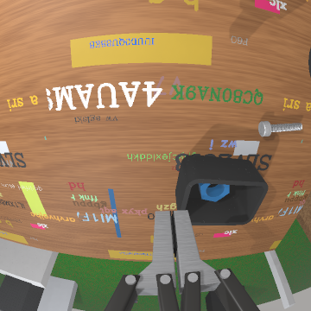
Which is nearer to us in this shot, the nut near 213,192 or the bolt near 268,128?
The bolt is closest.
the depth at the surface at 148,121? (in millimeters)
The camera is 222 millimeters from the surface at 148,121.
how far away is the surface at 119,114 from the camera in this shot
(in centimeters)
Looks like 21.7 centimeters.
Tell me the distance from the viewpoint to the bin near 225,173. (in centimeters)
21.1 centimeters.
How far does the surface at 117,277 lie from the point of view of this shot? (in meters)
It's roughly 2.084 meters from the lens.
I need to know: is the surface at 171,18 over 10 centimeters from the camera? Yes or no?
yes
